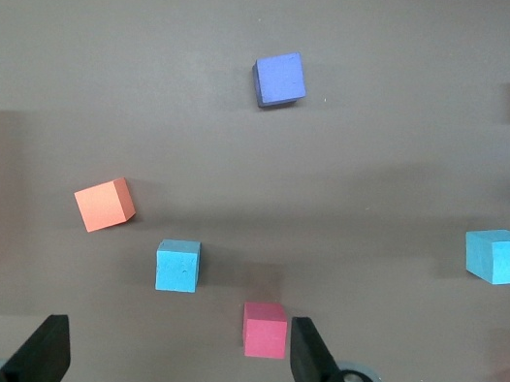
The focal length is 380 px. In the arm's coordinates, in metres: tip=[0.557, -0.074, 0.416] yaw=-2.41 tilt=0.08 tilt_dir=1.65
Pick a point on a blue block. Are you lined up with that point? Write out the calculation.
Blue block: pixel (177, 256)
Going straight down, the gripper lands at: (212, 182)
Offset right in the picture ≈ -0.049 m
Offset up in the picture ≈ -0.096 m
Picture right, in the arm's axes = (cos(yaw), sin(yaw)) = (cos(-2.41), sin(-2.41)) = (-0.744, -0.668)
Picture up, in the arm's axes = (-sin(yaw), cos(yaw)) = (0.668, -0.744)
Move = offset right × picture right + offset up × picture up = -0.049 × (-0.744, -0.668) + (-0.096) × (0.668, -0.744) = (-0.028, 0.104) m
Goal = tip + move = (0.557, -0.074) + (-0.028, 0.104) = (0.529, 0.030) m
Distance to move = √((-0.028)² + 0.104²) = 0.108 m
Lined up (within 0.02 m)? 0.108 ≥ 0.02, so no
